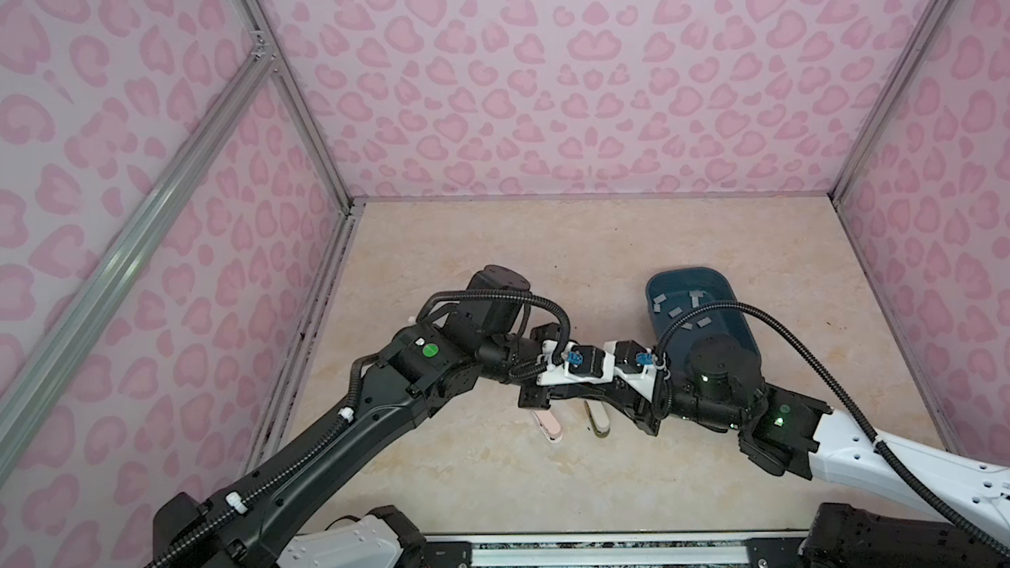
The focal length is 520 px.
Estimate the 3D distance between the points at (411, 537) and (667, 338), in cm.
41.2
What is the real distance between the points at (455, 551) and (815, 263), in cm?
88.2
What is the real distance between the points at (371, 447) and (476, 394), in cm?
45.9
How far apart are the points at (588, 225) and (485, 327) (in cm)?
65.5
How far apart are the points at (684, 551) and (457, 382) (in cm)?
50.0
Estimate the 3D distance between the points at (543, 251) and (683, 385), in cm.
56.1
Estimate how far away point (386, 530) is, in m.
0.64
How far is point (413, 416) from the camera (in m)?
0.49
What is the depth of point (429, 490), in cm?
82.3
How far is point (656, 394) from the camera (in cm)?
59.2
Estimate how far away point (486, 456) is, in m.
0.86
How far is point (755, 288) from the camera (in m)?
1.07
